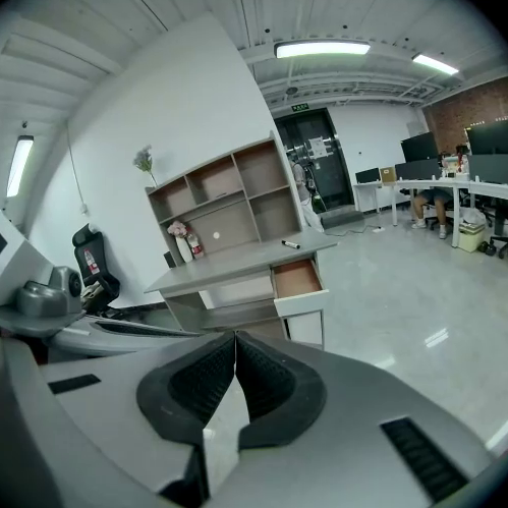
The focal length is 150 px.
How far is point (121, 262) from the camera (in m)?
1.377
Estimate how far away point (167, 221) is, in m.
1.007
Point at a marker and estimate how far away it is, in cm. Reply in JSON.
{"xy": [290, 244], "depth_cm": 67.3}
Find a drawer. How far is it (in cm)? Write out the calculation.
Position in the image: (296, 280)
Endpoints: (275, 292), (321, 283)
Size in pixels = √((321 - 275)² + (292 - 283)²) = 47 px
Physical size ≈ 19.8 cm
Distance = focal length × physical size / size in pixels = 150 × 19.8 / 47 = 63.2 cm
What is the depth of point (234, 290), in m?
1.215
